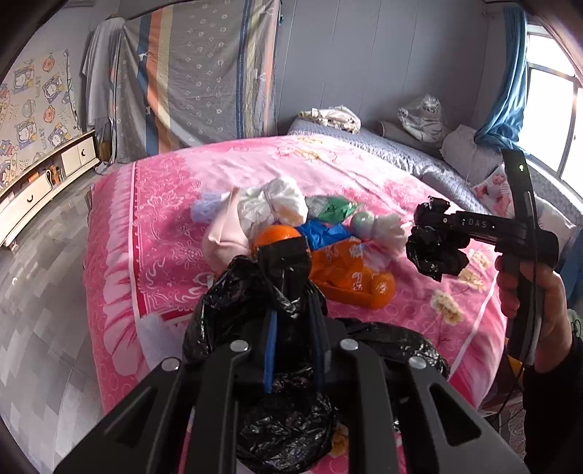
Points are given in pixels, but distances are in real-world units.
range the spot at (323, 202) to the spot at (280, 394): 0.238m
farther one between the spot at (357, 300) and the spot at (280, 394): The spot at (357, 300)
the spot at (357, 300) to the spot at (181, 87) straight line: 2.056m
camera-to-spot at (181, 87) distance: 1.346m
